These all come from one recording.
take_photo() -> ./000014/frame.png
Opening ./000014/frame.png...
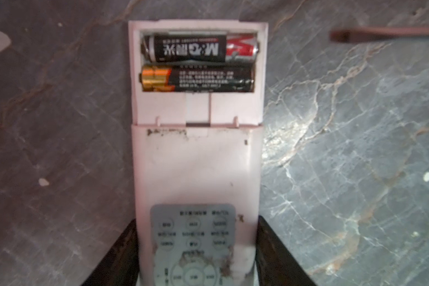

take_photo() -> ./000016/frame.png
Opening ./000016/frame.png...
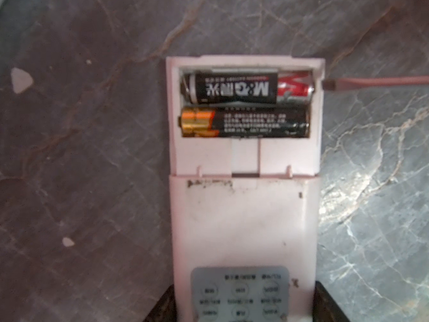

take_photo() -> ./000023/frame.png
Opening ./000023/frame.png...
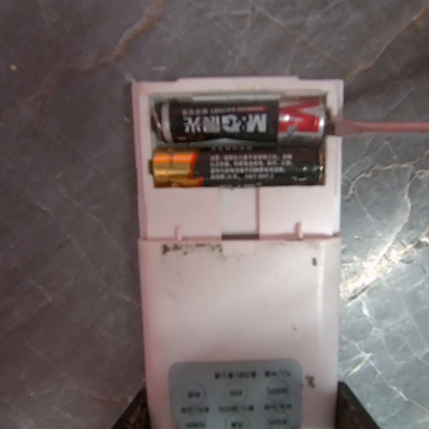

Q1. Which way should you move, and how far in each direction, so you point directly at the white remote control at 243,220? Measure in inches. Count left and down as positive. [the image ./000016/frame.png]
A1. (0.0, -1.6)

